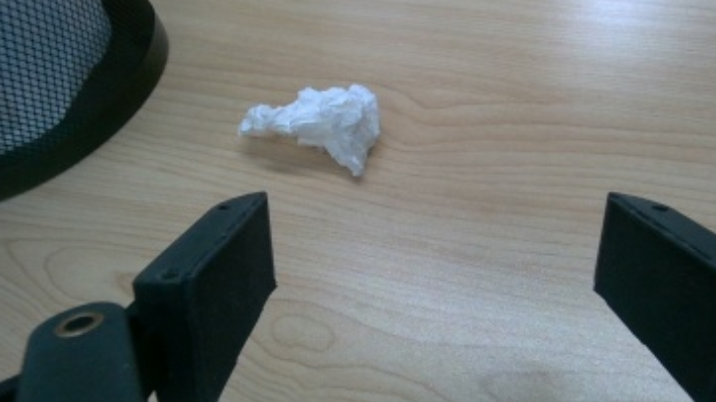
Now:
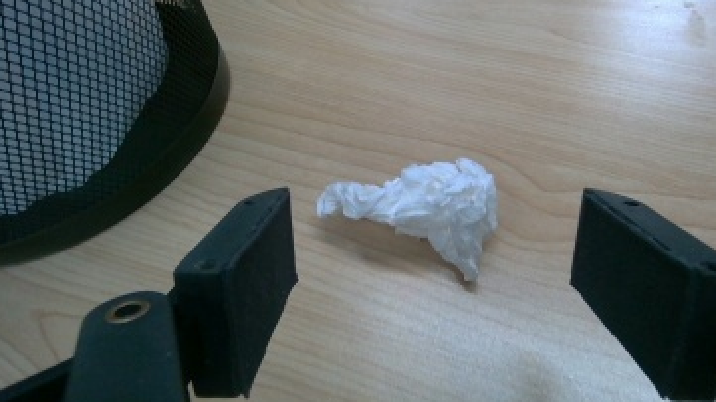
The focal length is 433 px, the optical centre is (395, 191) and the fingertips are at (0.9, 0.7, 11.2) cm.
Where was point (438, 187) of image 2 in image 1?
[325, 102]
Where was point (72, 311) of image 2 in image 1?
[35, 236]
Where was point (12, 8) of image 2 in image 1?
out of view
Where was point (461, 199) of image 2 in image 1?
[342, 108]
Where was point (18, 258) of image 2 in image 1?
out of view
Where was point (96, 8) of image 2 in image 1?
out of view
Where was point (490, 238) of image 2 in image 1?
[376, 144]
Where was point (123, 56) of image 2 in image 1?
[65, 30]
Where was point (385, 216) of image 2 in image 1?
[284, 126]
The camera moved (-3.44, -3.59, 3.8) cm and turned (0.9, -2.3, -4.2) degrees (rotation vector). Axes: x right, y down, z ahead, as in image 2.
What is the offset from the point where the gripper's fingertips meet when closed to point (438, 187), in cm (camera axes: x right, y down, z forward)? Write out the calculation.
Match in image 1: (325, 102)
Lens distortion: small
With the camera's turn undone = (325, 102) rotated by (-0.9, 2.3, 4.2) degrees = (349, 105)
Shift in x = 349 - 438 = -89 px
Pixels from centre = 349 - 395 = -46 px
Depth = (focal length * move right - pixels from centre * move ahead) / shift = (433 * (-3.44) - (-46) * 3.8) / (-89) = (-1489.52 - (-174.8)) / (-89) = -1314.72 / (-89) = 14.8 cm
Right of the camera = (x - centre x) * depth / focal length = (438 - 395) * 14.8 / 433 = 1.5 cm
Down from the camera = (y - centre y) * depth / focal length = (187 - 191) * 14.8 / 433 = -0.1 cm
Offset = (right, down, depth) - fingertips = (1.5, -0.1, 14.8) - (0.9, 0.7, 11.2) = (0.6, -0.8, 3.6) cm
If I closed now, would that point be between the fingertips? no
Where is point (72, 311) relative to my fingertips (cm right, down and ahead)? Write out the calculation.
Match in image 1: (35, 236)
Lens distortion: small
With the camera's turn undone = (35, 236) rotated by (-0.9, 2.3, 4.2) degrees = (61, 216)
Shift in y = 216 - 311 = -95 px
Pixels from centre = 216 - 191 = 25 px
Depth = (focal length * move down - pixels from centre * move ahead) / shift = (433 * (-3.59) - 25 * 3.8) / (-95) = (-1554.47 - 95) / (-95) = -1649.47 / (-95) = 17.4 cm
Right of the camera ≈ -13.2 cm
Down from the camera ≈ 4.9 cm
Offset = (right, down, depth) - fingertips = (-13.2, 4.9, 17.4) - (0.9, 0.7, 11.2) = (-14.1, 4.2, 6.2) cm
If I closed now, would that point be between the fingertips? no
